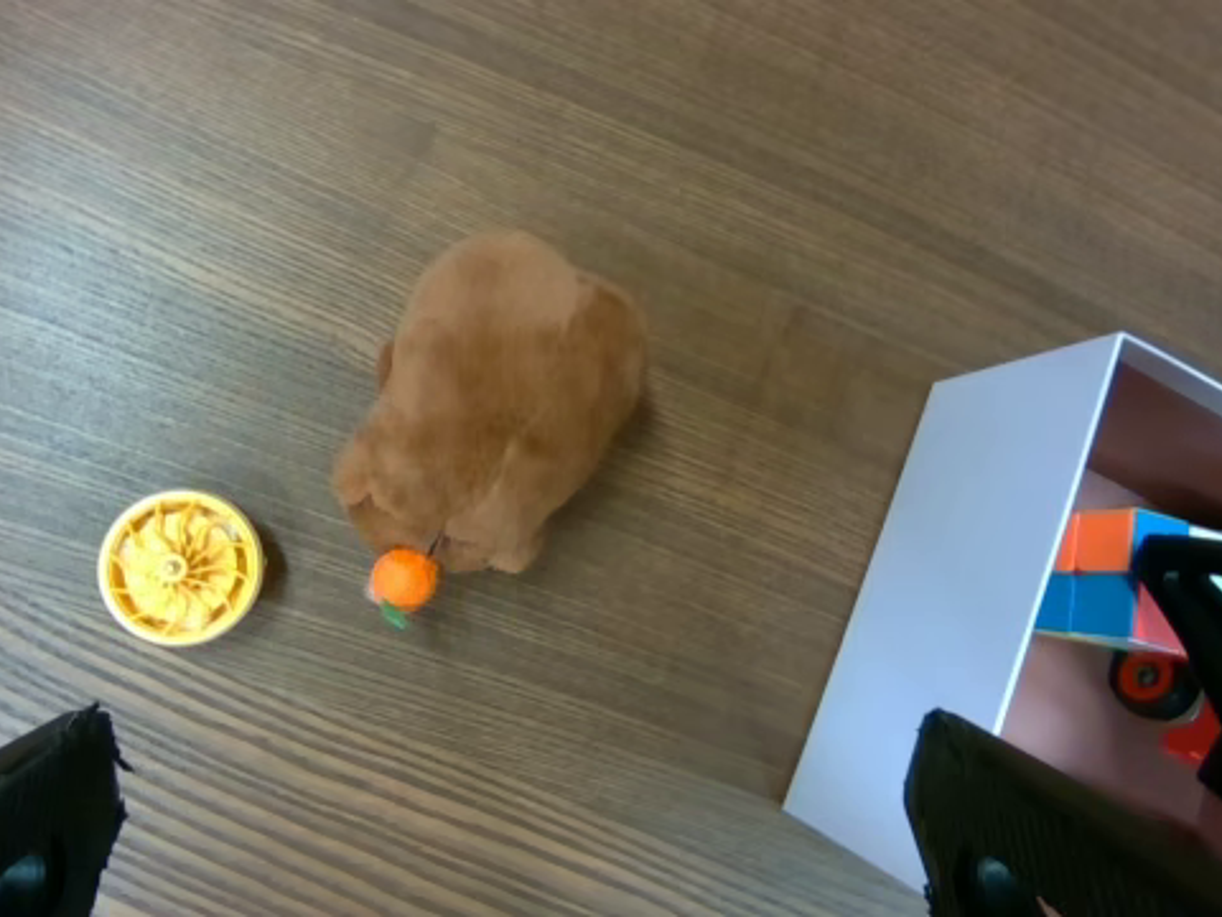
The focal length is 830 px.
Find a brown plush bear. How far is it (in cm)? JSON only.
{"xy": [512, 357], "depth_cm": 23.1}
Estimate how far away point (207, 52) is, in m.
0.312
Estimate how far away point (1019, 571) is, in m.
0.262
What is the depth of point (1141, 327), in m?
0.379
